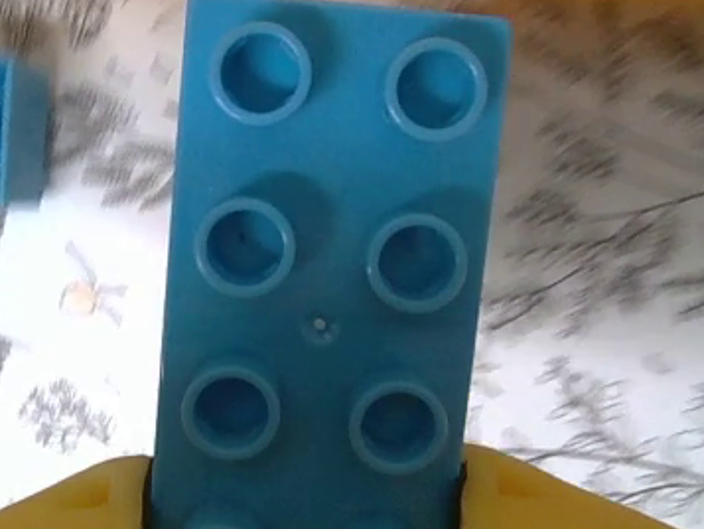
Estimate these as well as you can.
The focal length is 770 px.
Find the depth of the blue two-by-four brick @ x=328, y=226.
I'd say 2.8 in.

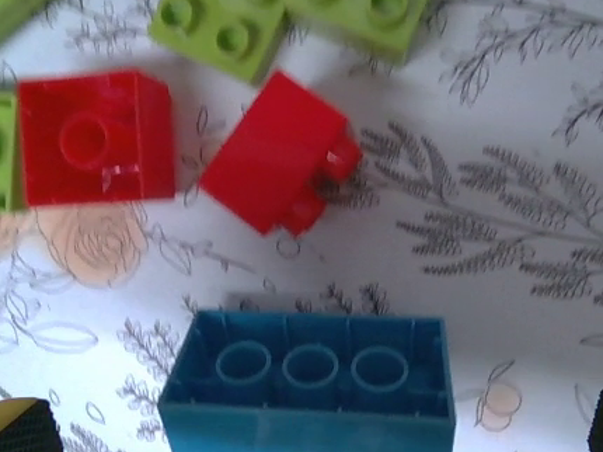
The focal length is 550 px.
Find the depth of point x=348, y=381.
I'd say 5.0 in.

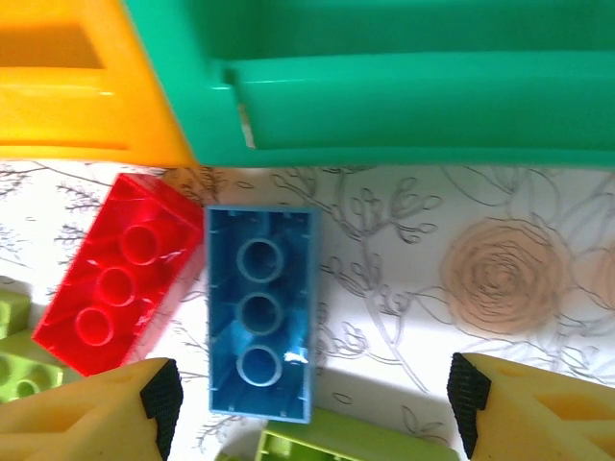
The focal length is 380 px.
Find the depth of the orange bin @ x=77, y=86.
I'd say 3.3 in.

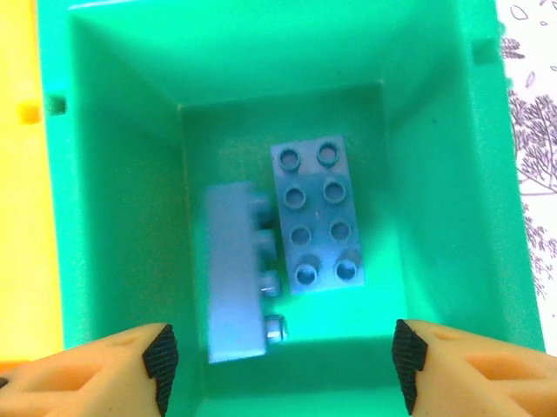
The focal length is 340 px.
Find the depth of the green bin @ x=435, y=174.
I'd say 4.3 in.

